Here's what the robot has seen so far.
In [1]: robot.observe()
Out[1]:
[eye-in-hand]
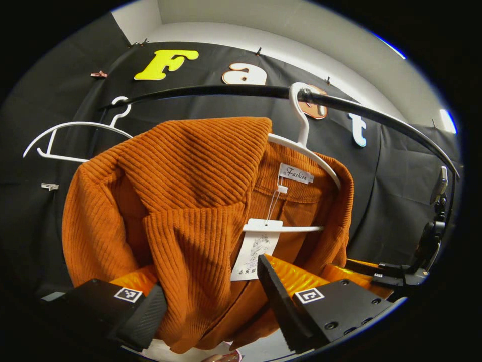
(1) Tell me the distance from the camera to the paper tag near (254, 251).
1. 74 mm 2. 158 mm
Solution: 2. 158 mm
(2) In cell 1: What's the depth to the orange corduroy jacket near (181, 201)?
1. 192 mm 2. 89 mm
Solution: 2. 89 mm
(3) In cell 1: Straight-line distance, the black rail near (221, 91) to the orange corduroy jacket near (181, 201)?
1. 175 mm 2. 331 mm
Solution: 1. 175 mm
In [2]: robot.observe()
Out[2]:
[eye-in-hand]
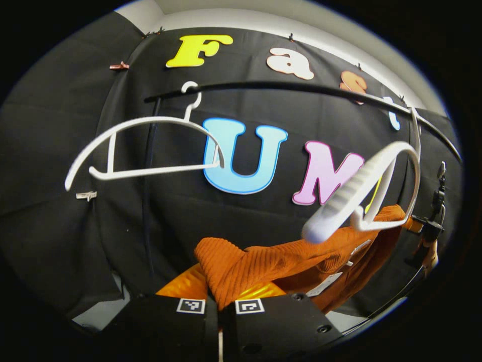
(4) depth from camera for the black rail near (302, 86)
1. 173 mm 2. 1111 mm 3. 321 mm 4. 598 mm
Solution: 1. 173 mm
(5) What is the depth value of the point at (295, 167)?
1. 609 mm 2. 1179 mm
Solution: 1. 609 mm
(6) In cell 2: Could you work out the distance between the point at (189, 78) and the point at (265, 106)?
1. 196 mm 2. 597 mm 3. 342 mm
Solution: 3. 342 mm
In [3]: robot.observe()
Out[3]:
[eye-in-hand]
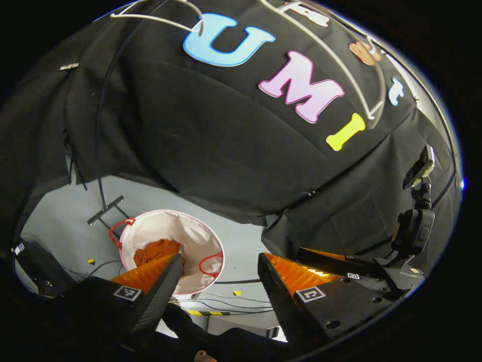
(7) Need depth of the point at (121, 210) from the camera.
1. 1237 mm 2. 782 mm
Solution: 2. 782 mm
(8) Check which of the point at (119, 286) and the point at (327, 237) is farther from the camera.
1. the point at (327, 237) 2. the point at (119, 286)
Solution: 1. the point at (327, 237)
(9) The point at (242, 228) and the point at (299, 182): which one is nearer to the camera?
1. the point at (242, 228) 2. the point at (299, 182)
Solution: 2. the point at (299, 182)
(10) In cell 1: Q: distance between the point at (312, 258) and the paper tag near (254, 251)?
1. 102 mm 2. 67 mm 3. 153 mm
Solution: 1. 102 mm
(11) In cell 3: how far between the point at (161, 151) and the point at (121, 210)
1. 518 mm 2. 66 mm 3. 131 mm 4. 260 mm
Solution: 1. 518 mm
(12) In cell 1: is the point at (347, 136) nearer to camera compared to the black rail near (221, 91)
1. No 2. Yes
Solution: 1. No
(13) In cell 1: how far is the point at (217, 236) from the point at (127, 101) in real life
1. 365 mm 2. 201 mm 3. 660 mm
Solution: 1. 365 mm
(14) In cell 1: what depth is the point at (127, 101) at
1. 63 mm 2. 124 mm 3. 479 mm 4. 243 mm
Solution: 4. 243 mm
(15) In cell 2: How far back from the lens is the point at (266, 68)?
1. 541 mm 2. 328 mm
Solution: 1. 541 mm
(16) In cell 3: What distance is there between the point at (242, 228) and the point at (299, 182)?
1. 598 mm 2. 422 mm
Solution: 1. 598 mm
